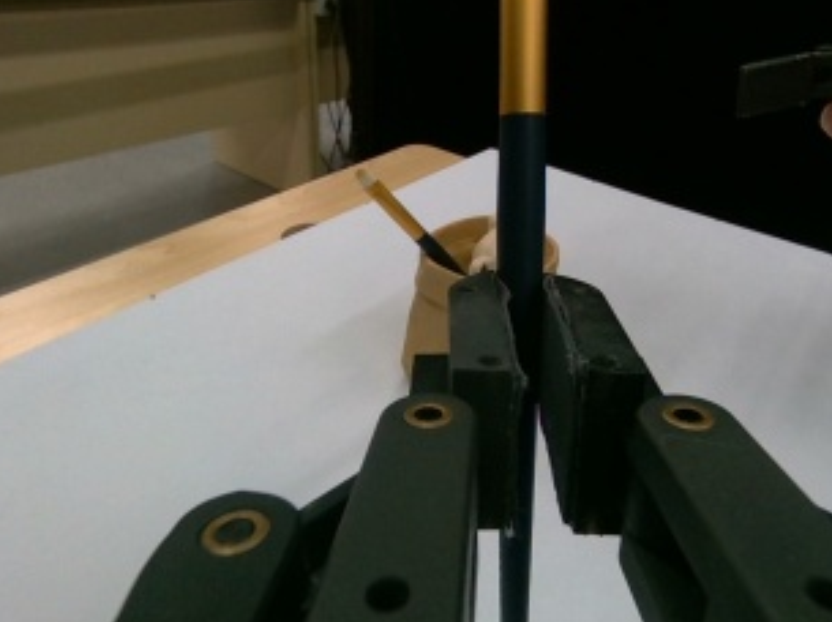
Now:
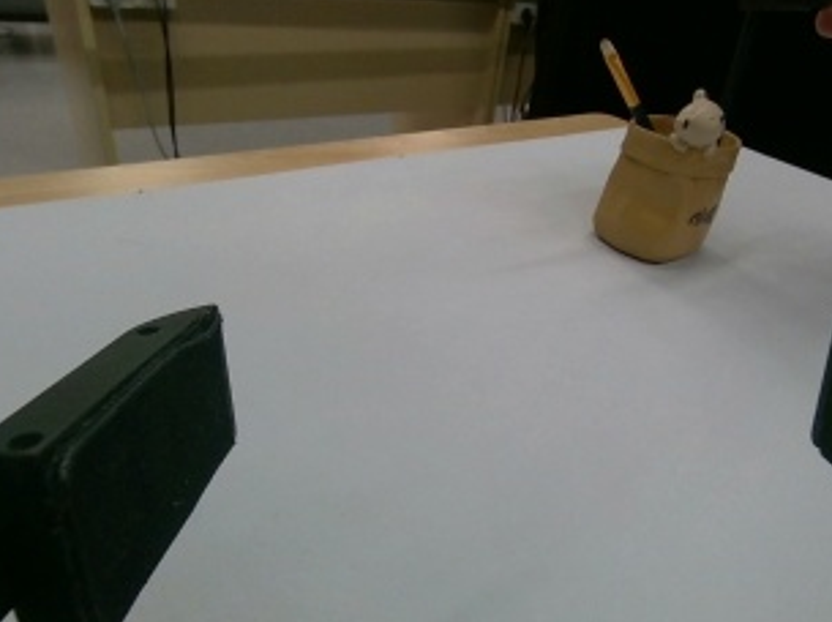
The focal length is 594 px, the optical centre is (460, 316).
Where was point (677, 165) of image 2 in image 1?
hidden
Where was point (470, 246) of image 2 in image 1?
[242, 457]
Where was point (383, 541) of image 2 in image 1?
out of view
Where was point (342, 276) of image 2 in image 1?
[36, 597]
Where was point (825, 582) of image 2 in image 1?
out of view
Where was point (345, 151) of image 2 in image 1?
[83, 286]
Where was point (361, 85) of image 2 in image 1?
[156, 109]
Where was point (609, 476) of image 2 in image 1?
out of view
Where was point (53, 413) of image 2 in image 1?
on the gripper
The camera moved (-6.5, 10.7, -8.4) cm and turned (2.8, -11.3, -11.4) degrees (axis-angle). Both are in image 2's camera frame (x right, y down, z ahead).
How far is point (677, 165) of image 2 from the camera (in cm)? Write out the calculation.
Same point in image 1: hidden, so can't triangulate
Depth ~ 35.3 cm
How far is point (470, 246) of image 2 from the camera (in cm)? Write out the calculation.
Same point in image 1: (242, 457)
Lens distortion: small
Corrected for the turn = (242, 457) rotated by (-2.8, 11.3, 11.4) degrees = (340, 447)
Shift in y = 447 - 246 = 201 px
Pixels from centre = 447 - 316 = 131 px
Depth = (focal length * move down - pixels from centre * move ahead) / shift = (594 * 10.7 - 131 * (-8.4)) / 201 = (6355.8 - (-1100.4)) / 201 = 7456.2 / 201 = 37.1 cm
